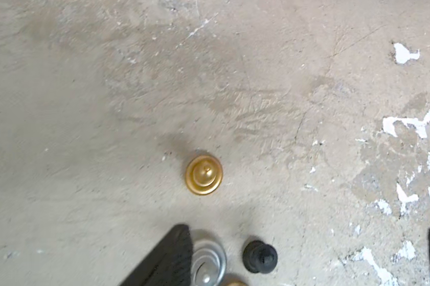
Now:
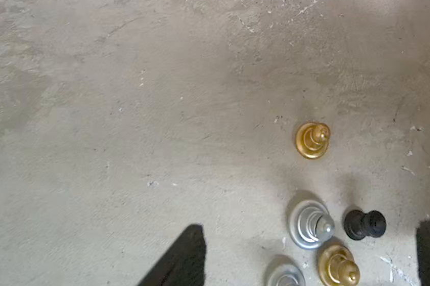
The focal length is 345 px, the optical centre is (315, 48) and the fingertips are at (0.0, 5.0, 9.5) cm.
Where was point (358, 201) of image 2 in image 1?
[258, 231]
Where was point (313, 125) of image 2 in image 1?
[203, 159]
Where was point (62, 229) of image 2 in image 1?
out of view
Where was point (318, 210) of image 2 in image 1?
[211, 250]
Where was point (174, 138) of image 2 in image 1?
[37, 197]
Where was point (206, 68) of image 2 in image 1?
[77, 110]
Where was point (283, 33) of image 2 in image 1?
[171, 60]
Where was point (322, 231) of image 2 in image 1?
[215, 272]
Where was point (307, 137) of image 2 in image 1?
[195, 174]
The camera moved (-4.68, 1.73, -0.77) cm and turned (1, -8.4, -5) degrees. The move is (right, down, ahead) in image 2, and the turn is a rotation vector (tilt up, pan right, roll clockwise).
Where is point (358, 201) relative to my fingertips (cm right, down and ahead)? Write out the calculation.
In image 1: (258, 231)
Lens distortion: small
Corrected for the turn = (258, 231) rotated by (-1, 8.4, 5) degrees = (293, 232)
Parallax in x = 293 − 358 = -65 px
Pixels from centre = 293 − 315 = -22 px
Depth = (focal length × move right − pixels from centre × move ahead) / parallax = (345 × (-4.68) − (-22) × (-0.77)) / (-65) = (-1614.6 − 16.94) / (-65) = -1631.54 / (-65) = 25.1 cm
Right of the camera ≈ 3.2 cm
Down from the camera ≈ 10.5 cm
Offset = (right, down, depth) − fingertips = (3.2, 10.5, 25.1) − (0.0, 5.0, 9.5) = (3.2, 5.5, 15.6) cm
Is that point where the fingertips would close? no
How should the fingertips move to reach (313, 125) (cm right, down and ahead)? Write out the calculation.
In image 1: (203, 159)
Lens distortion: small
Corrected for the turn = (203, 159) rotated by (-1, 8.4, 5) degrees = (247, 154)
Parallax in x = 247 − 313 = -66 px
Pixels from centre = 247 − 315 = -68 px
Depth = (focal length × move right − pixels from centre × move ahead) / parallax = (345 × (-4.68) − (-68) × (-0.77)) / (-66) = (-1614.6 − 52.36) / (-66) = -1666.96 / (-66) = 25.3 cm
Right of the camera ≈ -0.1 cm
Down from the camera ≈ 5.3 cm
Offset = (right, down, depth) − fingertips = (-0.1, 5.3, 25.3) − (0.0, 5.0, 9.5) = (-0.1, 0.3, 15.8) cm
Is that point where the fingertips would close? no
